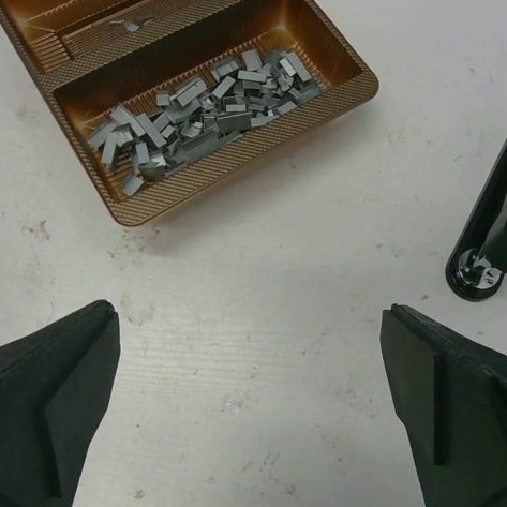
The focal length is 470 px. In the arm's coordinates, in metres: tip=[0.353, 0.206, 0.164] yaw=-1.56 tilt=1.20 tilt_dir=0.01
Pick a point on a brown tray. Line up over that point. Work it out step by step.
Brown tray: pixel (100, 66)
Going straight down, the gripper lands at: (250, 360)
Error right in the image ~ -0.103 m
Error up in the image ~ 0.187 m
Image right, in the arm's axes = (cos(yaw), sin(yaw)) = (cos(-1.56), sin(-1.56)) = (0.011, -1.000)
Image up, in the arm's axes = (-sin(yaw), cos(yaw)) = (1.000, 0.011)
Move = error right * image right + error up * image up = -0.103 * (0.011, -1.000) + 0.187 * (1.000, 0.011) = (0.186, 0.105) m
Target = tip + move = (0.353, 0.206) + (0.186, 0.105) = (0.539, 0.311) m
Distance to move = sqrt(0.186**2 + 0.105**2) = 0.214 m
Lined up to begin with (within 0.02 m)? 0.214 >= 0.02, so no
